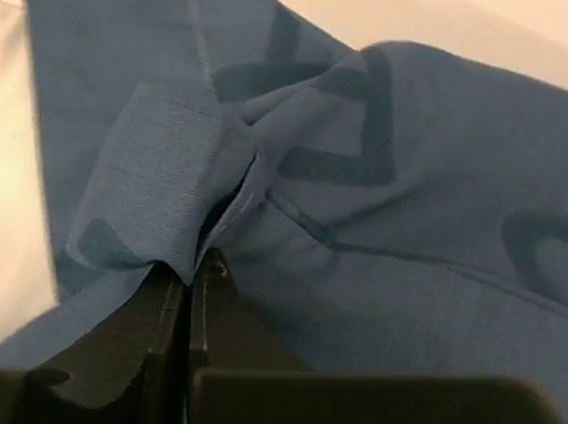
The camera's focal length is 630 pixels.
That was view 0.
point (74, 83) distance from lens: 194 mm.
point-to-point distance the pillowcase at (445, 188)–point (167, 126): 99 mm.
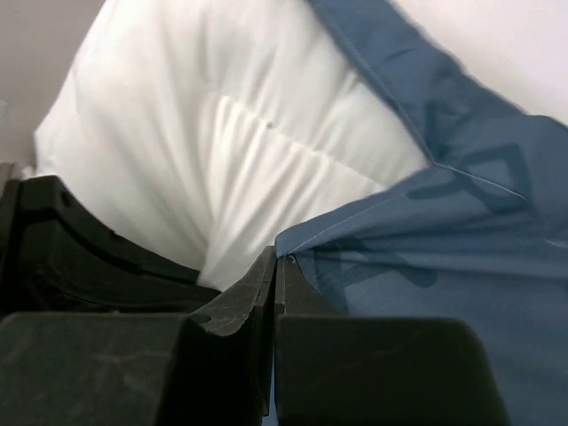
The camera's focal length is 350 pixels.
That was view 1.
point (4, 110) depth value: 511 mm.
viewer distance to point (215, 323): 69 mm.
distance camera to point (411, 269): 243 mm.
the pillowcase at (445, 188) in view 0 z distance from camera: 200 mm.
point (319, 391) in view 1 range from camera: 29 mm.
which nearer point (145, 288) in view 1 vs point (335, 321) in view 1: Point (335, 321) in view 1.
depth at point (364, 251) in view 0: 193 mm.
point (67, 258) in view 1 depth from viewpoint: 138 mm.
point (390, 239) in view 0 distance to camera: 195 mm.
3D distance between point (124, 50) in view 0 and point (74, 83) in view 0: 19 mm.
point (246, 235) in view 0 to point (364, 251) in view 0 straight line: 38 mm.
